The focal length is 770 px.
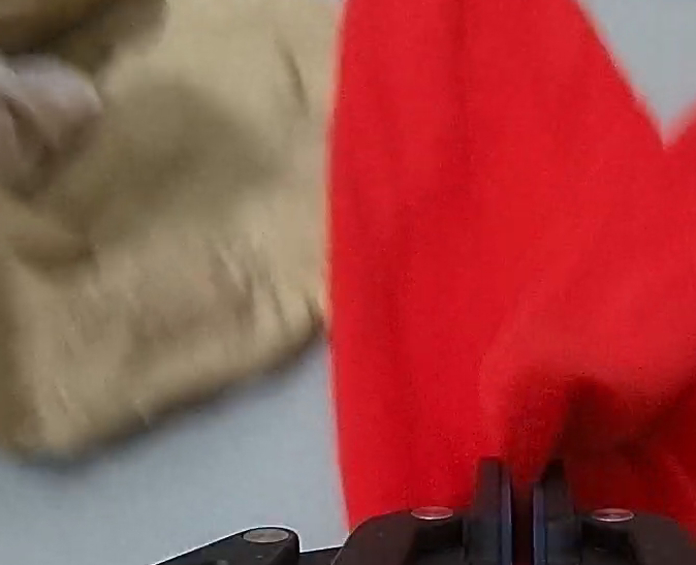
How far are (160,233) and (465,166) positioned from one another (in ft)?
0.470

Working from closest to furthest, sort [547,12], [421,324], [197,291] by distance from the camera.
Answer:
[197,291]
[421,324]
[547,12]

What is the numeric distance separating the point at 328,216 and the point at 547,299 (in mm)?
86

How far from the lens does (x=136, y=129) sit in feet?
0.979

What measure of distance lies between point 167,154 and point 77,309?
12.0 cm

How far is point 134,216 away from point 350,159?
9.3 centimetres

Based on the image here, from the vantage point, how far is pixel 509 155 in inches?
13.51

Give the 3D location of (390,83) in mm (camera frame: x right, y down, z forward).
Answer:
(18, -95, 362)

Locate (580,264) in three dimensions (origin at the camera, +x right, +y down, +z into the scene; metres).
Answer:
(0.087, -0.007, 0.281)

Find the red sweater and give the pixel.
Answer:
[514,193]

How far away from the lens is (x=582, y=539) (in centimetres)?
8.9

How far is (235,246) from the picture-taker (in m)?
0.258

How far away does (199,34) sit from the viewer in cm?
38.6

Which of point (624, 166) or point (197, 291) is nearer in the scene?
point (197, 291)

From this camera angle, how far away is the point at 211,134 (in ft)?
1.065

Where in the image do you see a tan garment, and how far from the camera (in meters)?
(100, 254), 0.223 meters

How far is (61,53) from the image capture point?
0.371m

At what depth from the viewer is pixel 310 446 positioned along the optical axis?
0.228m

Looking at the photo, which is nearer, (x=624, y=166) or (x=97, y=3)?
(x=624, y=166)
